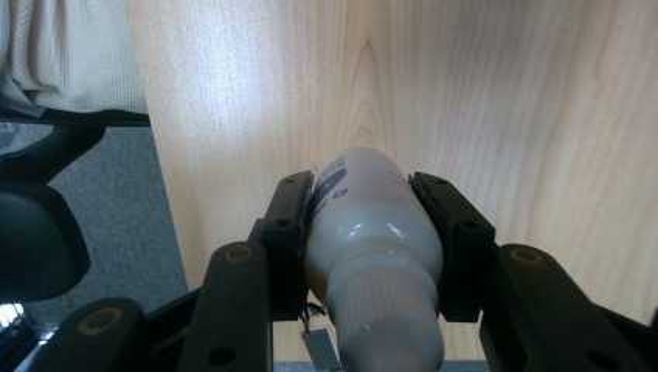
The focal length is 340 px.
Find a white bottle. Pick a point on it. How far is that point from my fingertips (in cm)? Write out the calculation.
Where the fingertips would meet: at (354, 211), depth ≈ 11.2 cm
White bottle: at (373, 261), depth ≈ 6.7 cm
Ahead = object depth − fingertip depth = 6.7 − 11.2 = -4.5 cm
Right of the fingertips ≈ 0.0 cm
Down from the fingertips ≈ 0.6 cm
Total distance = √(ahead² + right² + down²) = √((-4.5)² + 0.0² + 0.6²) = 4.5 cm
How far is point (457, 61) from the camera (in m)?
0.183
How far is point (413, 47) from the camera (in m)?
0.180
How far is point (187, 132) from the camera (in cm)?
20.0
